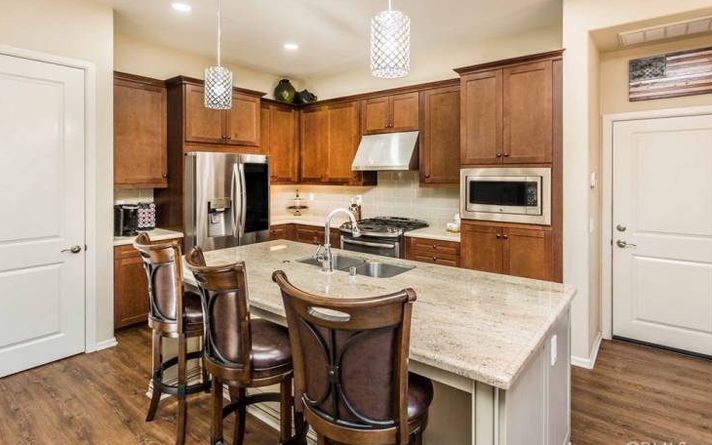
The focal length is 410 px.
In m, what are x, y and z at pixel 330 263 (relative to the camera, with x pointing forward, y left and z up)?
(2.44, 0.16, -0.25)

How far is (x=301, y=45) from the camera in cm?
442

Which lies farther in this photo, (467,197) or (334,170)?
(334,170)

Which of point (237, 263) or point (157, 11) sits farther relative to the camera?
point (157, 11)

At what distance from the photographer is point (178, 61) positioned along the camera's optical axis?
182 inches

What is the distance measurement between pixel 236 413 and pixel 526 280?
169 centimetres

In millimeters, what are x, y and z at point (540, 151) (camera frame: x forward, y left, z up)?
(3353, -1521, 584)

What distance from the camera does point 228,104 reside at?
2.71m

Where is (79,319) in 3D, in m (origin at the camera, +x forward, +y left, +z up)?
(3.43, 2.31, -0.81)

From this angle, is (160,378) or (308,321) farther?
(160,378)

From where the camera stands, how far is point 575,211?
325 cm

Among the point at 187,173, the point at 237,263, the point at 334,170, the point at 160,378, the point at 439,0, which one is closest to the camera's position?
the point at 237,263

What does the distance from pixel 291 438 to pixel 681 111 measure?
12.4 ft

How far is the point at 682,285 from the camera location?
11.3ft

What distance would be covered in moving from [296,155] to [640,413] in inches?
180

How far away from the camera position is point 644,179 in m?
3.56

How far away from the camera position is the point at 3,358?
3045 millimetres

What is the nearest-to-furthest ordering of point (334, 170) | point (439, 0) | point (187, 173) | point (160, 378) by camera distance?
point (160, 378), point (439, 0), point (187, 173), point (334, 170)

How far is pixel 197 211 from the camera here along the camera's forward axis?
414cm

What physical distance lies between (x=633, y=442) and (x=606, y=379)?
0.80 meters

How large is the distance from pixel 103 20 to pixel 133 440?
10.7 feet

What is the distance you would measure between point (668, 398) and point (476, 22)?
3.36m

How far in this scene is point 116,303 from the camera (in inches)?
149
